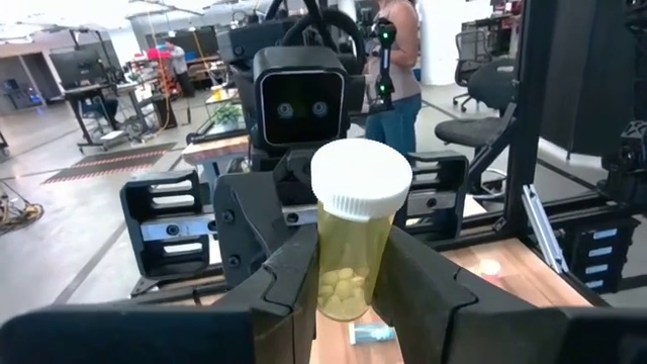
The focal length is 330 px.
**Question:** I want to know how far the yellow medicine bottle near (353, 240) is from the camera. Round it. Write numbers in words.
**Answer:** nine centimetres

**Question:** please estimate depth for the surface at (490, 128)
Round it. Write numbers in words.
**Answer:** one hundred ninety-one centimetres

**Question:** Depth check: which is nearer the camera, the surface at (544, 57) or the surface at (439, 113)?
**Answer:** the surface at (544, 57)

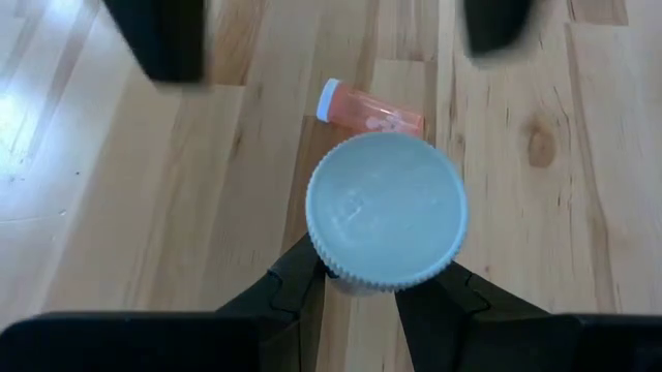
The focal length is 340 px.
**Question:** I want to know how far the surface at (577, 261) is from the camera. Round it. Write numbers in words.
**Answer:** eighteen centimetres

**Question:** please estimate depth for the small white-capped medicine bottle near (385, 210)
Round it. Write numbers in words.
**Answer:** seven centimetres

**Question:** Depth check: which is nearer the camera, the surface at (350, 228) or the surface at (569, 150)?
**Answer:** the surface at (350, 228)

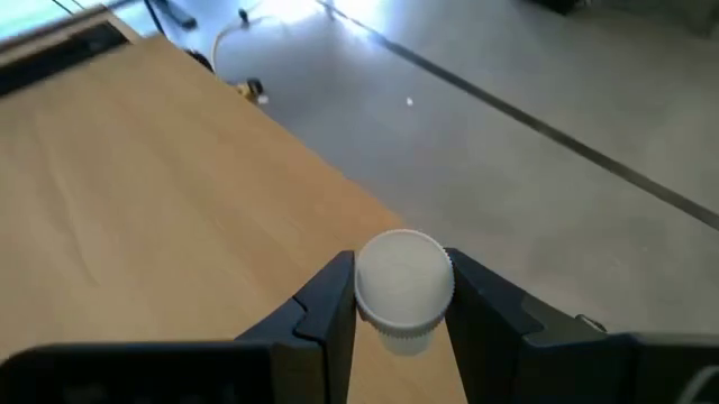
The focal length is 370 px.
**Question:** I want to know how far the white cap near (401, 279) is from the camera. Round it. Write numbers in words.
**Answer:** nine centimetres

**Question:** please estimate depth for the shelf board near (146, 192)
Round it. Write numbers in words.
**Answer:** twenty-three centimetres

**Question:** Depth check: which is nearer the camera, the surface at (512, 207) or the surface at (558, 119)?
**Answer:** the surface at (512, 207)

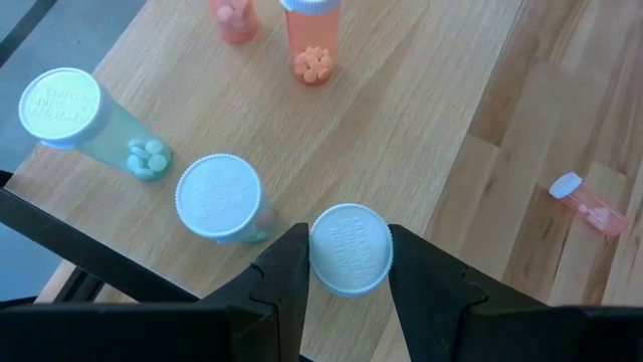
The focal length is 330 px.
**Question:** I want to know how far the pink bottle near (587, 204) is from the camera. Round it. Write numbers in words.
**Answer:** thirty centimetres

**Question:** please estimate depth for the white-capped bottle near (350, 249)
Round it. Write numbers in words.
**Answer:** nine centimetres

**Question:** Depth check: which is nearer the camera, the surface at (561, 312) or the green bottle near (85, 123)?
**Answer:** the surface at (561, 312)

